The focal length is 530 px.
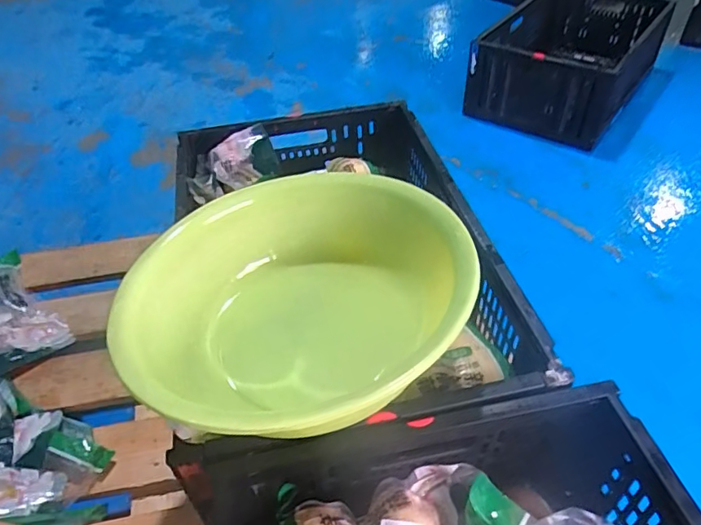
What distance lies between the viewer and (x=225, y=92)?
1916 millimetres

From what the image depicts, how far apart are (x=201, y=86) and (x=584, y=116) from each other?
4.445 feet

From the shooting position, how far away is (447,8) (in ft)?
8.18

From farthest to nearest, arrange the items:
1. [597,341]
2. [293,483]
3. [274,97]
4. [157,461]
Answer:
[274,97] > [597,341] > [157,461] > [293,483]

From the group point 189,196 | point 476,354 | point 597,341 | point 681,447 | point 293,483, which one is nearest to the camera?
point 293,483

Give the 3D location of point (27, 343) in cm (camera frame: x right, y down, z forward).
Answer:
(-54.0, 13.5, 88.2)

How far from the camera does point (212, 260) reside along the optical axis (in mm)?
626

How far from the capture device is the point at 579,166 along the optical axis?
1.45 meters

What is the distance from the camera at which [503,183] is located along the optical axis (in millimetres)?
1393

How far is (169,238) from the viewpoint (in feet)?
1.95

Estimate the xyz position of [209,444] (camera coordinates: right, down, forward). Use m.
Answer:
(-0.131, 0.169, 0.491)

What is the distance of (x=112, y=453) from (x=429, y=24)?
2312 mm

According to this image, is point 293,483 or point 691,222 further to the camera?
point 691,222

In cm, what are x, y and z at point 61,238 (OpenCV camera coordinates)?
(-76.2, -6.3, 139.3)

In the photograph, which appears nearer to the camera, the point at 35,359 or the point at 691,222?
the point at 35,359

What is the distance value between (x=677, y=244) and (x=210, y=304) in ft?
3.62

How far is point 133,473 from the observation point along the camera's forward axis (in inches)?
28.00

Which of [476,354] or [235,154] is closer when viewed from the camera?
[476,354]

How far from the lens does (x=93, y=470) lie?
702mm

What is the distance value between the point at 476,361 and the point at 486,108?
115.3 centimetres

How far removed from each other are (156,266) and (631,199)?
1184 millimetres

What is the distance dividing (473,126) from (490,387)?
1237 mm

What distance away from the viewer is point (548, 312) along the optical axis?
1063 mm
